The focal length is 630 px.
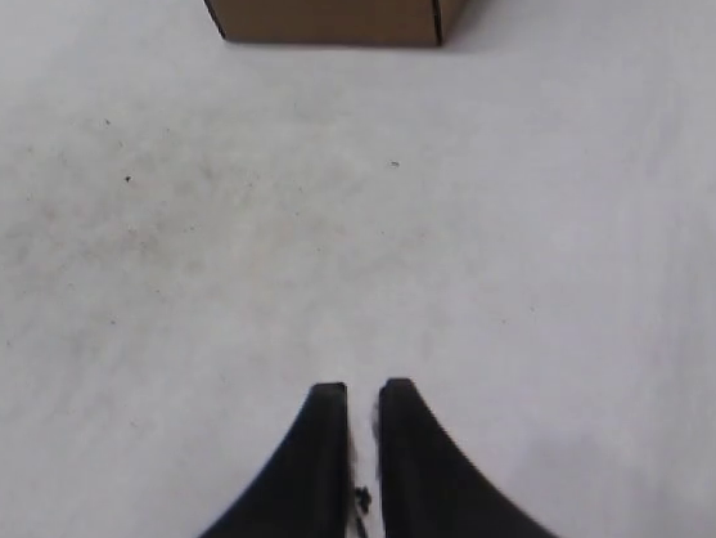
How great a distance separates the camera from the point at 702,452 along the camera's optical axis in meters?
0.189

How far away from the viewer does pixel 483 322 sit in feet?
0.765

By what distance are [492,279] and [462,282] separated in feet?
0.039

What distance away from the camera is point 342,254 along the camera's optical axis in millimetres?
270

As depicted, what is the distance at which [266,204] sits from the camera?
30.0 centimetres

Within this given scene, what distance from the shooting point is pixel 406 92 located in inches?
12.99

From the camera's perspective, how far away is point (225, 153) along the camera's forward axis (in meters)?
0.331

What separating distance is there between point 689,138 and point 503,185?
0.260 feet

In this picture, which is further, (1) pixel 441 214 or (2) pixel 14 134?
(2) pixel 14 134

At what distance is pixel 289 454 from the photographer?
9.1cm

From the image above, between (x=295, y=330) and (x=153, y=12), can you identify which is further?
(x=153, y=12)

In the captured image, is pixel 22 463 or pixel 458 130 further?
pixel 458 130

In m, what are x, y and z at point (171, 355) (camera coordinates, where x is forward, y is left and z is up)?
(0.257, 0.075, -0.035)

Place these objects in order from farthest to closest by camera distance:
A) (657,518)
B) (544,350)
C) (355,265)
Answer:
(355,265) > (544,350) > (657,518)

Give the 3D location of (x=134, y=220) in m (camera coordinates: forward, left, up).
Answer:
(0.314, 0.111, 0.024)

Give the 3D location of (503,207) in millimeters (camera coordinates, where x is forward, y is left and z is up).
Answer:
(265, -61, 26)

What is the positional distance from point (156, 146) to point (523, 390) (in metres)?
0.241

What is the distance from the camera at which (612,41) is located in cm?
31.7

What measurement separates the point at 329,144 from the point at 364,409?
14.7 cm

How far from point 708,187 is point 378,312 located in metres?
0.139

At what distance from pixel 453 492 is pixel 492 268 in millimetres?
176

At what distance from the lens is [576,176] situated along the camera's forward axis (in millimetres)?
267

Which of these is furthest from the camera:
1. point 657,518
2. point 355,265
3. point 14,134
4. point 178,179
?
point 14,134
